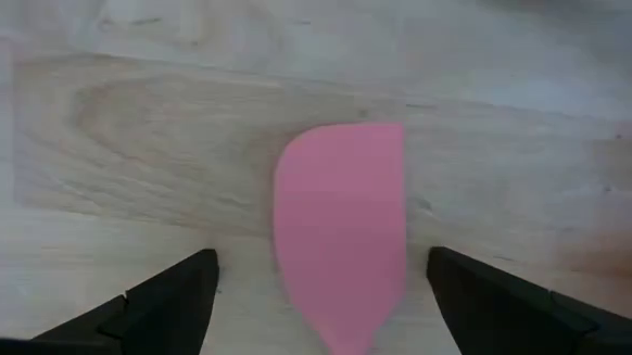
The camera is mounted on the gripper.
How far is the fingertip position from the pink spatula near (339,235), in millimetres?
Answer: 20 millimetres
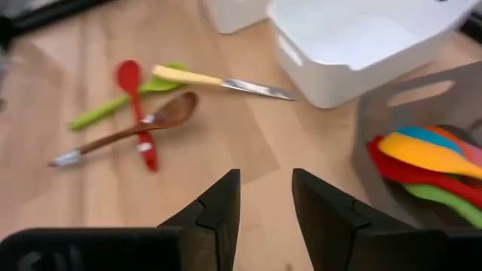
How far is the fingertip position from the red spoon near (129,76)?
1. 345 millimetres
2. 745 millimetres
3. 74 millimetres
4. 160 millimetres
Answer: 1. 345 millimetres
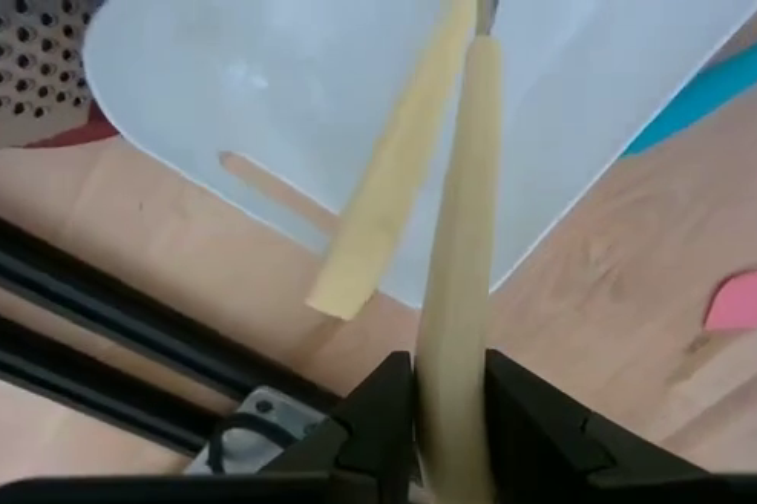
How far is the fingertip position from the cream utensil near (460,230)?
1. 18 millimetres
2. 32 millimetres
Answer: 2. 32 millimetres
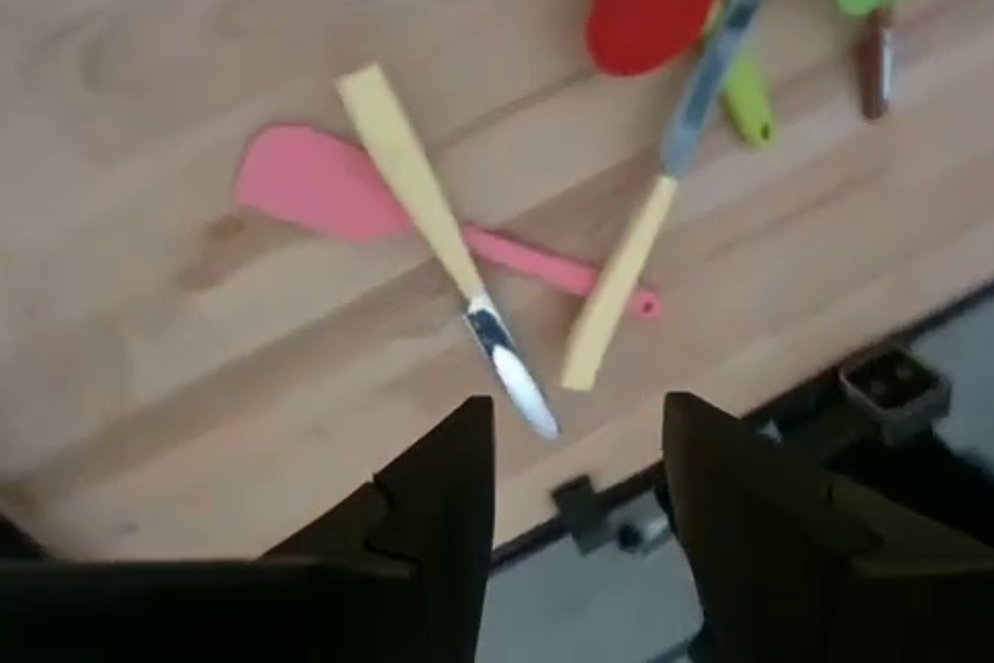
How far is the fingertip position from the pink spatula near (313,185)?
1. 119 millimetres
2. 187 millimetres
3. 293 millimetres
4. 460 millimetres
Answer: 2. 187 millimetres
